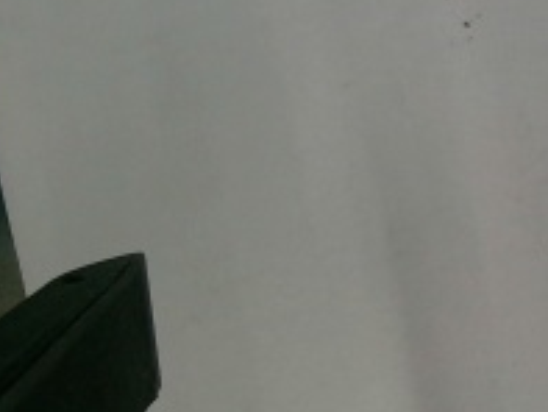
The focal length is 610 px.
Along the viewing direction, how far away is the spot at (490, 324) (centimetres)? 21.1
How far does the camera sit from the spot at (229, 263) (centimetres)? 23.4
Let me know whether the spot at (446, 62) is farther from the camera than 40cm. no
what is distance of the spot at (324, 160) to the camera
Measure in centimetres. 22.8
